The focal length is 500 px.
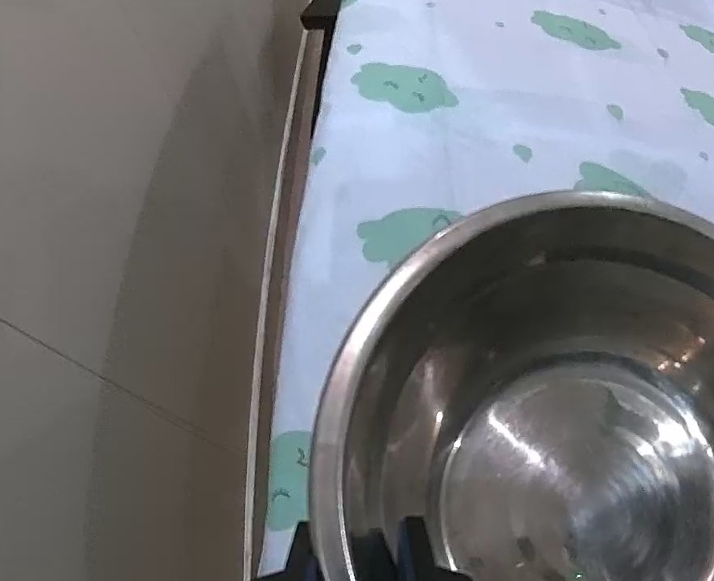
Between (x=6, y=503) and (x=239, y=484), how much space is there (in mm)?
537

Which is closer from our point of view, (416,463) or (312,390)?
(416,463)

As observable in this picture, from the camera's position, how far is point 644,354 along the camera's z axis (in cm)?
16.1

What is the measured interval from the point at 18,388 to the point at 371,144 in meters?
0.320

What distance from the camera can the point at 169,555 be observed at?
0.517 metres

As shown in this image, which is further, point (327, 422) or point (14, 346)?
point (14, 346)

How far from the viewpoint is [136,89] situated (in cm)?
52.2

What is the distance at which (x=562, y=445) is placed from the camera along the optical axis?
6.07 inches

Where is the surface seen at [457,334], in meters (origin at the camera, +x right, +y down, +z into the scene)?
(0.031, 0.013, 0.149)

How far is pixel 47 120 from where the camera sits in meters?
0.366

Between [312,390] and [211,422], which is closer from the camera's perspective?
[312,390]

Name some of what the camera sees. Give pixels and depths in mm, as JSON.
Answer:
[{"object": "large steel bowl", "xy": [585, 472], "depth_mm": 149}]

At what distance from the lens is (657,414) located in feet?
0.509

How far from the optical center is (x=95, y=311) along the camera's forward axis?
44.3 centimetres

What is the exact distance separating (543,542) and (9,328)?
388 millimetres

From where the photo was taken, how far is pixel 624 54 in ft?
1.027

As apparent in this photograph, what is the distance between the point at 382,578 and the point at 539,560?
0.068 meters

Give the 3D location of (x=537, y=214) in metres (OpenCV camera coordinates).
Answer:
(0.052, -0.024, 0.138)
